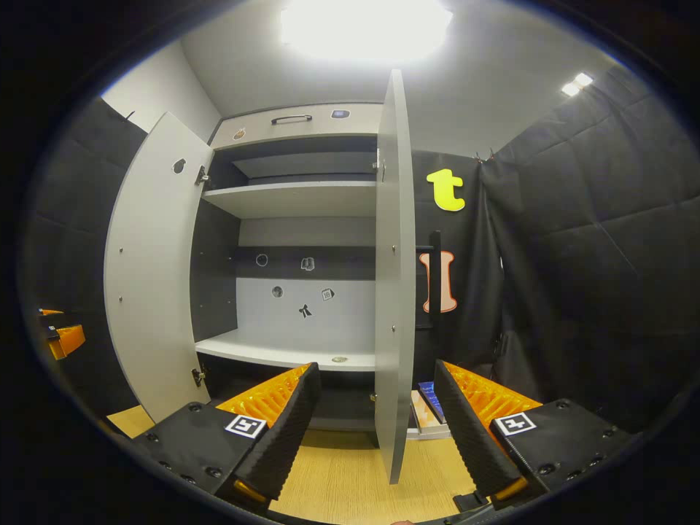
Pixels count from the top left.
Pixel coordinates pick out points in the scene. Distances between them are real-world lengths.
Input: Let me check the distance from the spot at pixel (477,308) to the spot at pixel (450,176).
Output: About 30.2 cm, straight-line.
Input: Given the spot at pixel (311,121) and the spot at pixel (450,176), return the one closer to the camera.
Output: The spot at pixel (311,121) is closer.
Input: Compare the depth of the spot at pixel (477,308) and the spot at pixel (293,328). Which is farther?
Output: The spot at pixel (477,308) sits farther back.
Input: Can you tell how far the spot at pixel (506,350) is from the camera?
Output: Depth: 31.7 cm.
Input: What's the depth of the spot at pixel (512,123) in this frame?
Output: 59.6 cm from the camera.
